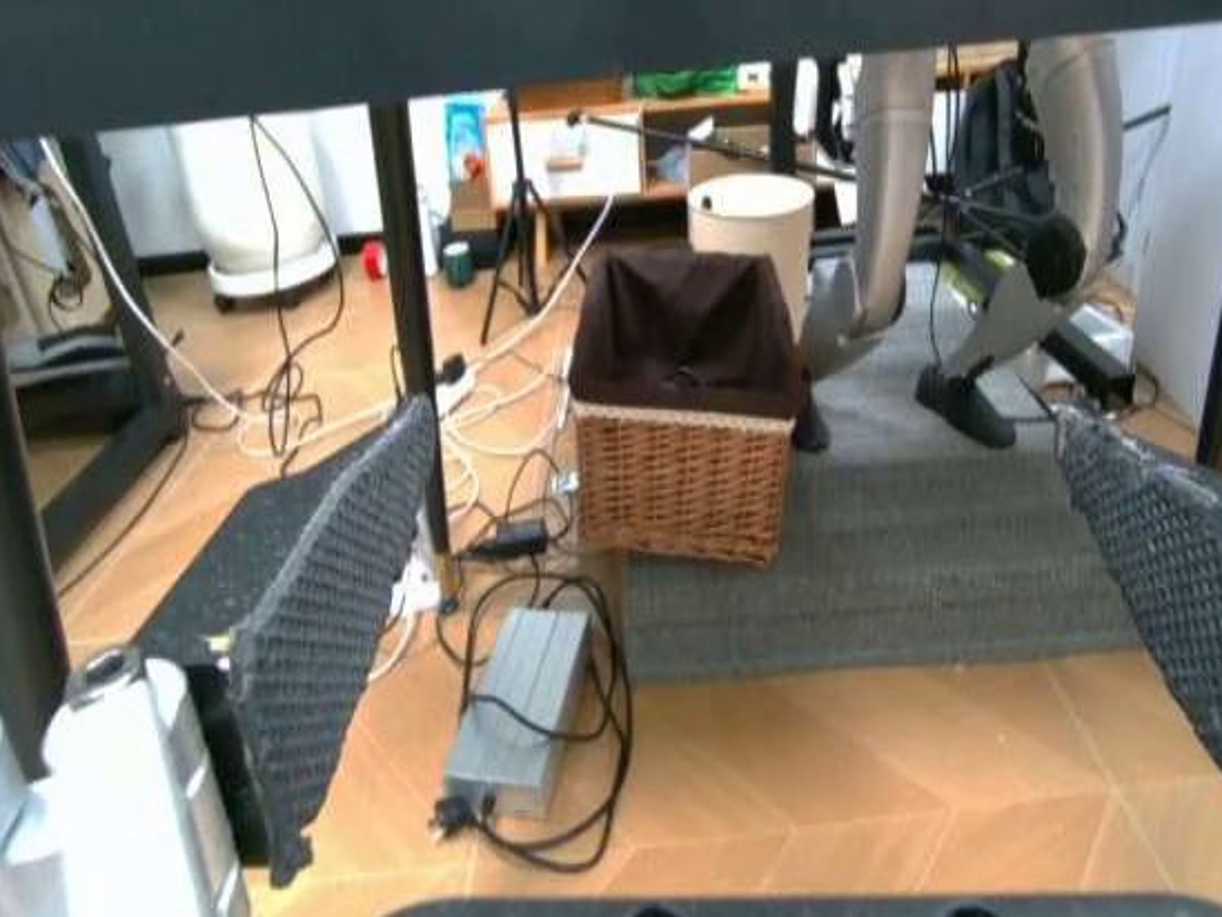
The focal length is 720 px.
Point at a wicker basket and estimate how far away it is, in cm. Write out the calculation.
Position in the image: (677, 481)
Opposite edges: (582, 475), (784, 493)
Span in pixels = sqrt((784 - 582)**2 + (493 - 475)**2) = 203 px
True span ~ 28.8 cm
Depth = focal length * true span / span in pixels = 720 * 28.8 / 203 = 102.1 cm
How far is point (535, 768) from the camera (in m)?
0.92
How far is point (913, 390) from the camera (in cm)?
141.1
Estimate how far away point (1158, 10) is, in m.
0.20
